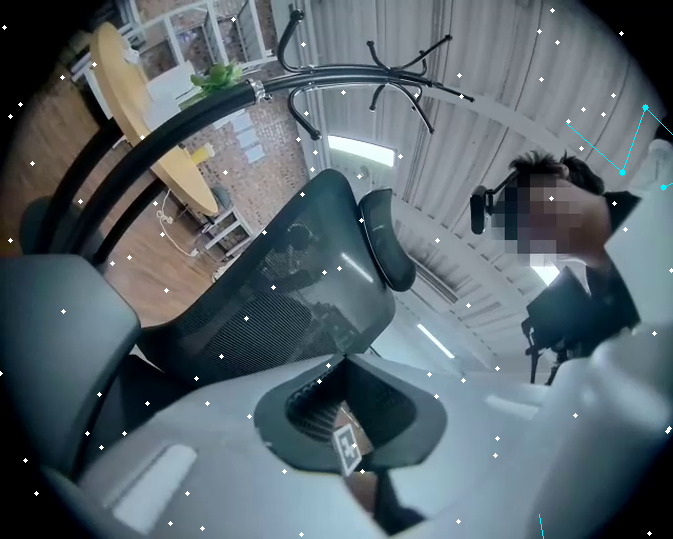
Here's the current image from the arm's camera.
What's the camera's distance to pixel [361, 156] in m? 1.67
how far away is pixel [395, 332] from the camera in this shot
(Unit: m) 3.98
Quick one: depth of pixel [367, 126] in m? 1.70
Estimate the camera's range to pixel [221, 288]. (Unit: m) 0.18
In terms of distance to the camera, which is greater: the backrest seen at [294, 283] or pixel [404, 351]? pixel [404, 351]
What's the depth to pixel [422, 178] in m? 1.81
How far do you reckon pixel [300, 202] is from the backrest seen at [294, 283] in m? 0.14
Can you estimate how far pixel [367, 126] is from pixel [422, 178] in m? 1.05
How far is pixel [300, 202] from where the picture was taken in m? 0.24
